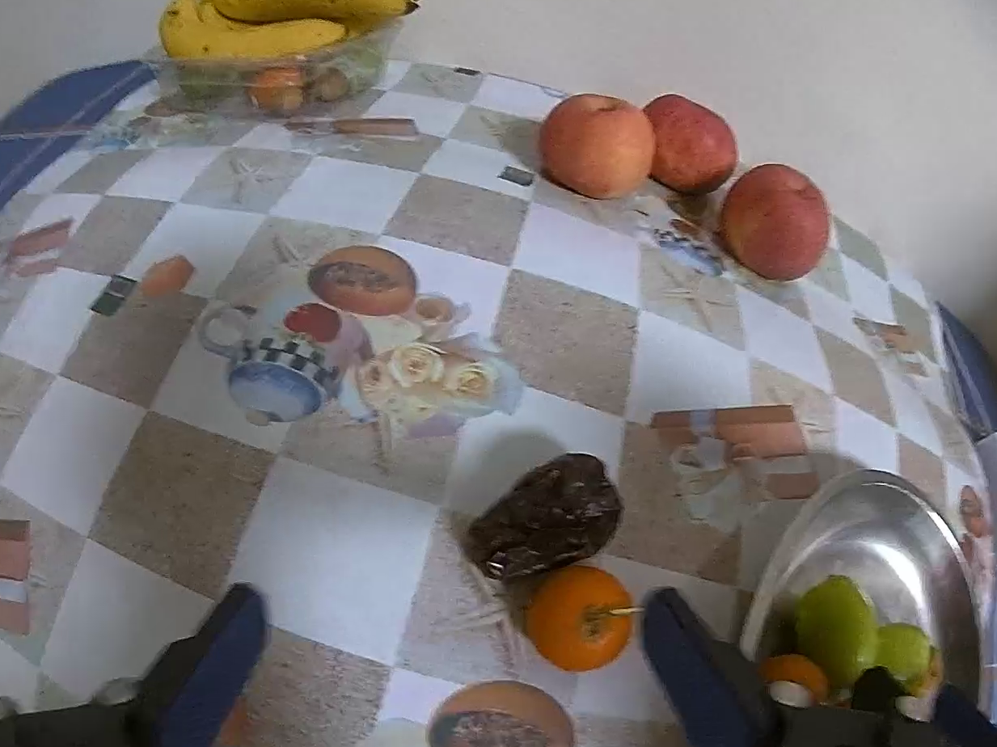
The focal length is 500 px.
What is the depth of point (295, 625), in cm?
16.1
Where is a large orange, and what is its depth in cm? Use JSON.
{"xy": [572, 628], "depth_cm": 14.5}
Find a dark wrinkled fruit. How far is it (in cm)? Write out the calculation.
Location: (559, 515)
Endpoints: (471, 558), (614, 486)
Span in the image = sqrt((614 - 471)^2 + (558 - 486)^2) = 160 px
Actual span ≈ 5.4 cm
Distance from the camera = focal length * actual span / span in the image = 500 * 5.4 / 160 = 16.9 cm
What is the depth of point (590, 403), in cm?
21.0
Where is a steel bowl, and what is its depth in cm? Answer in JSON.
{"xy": [869, 526], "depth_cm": 18.9}
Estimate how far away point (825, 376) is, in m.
0.231
